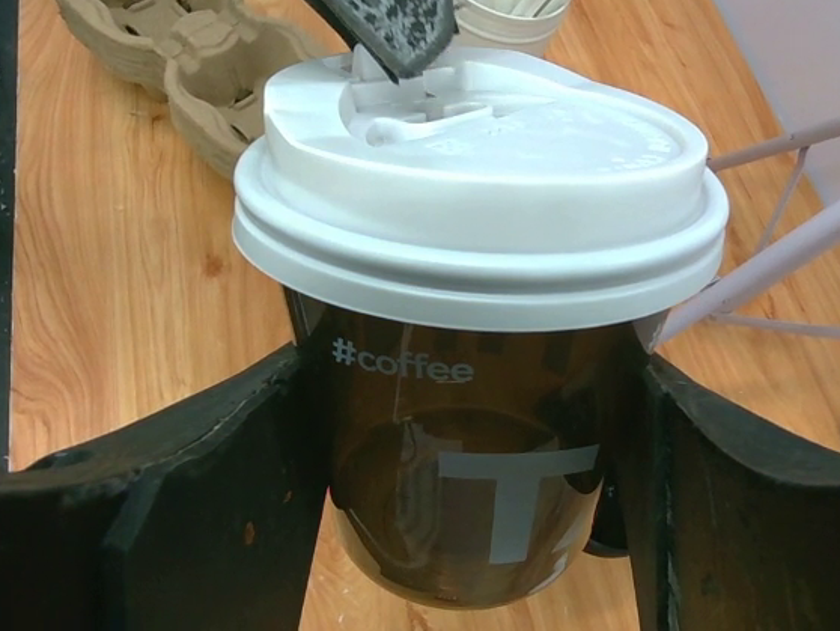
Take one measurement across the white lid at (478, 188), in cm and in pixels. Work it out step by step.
True size ≈ 7.8 cm
Edge pixels: (235, 171), (727, 207)
Apparent size = sqrt((727 - 235)^2 + (207 - 171)^2) = 493 px
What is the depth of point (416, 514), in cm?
11.6
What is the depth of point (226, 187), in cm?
47.1
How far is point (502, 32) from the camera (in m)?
0.435
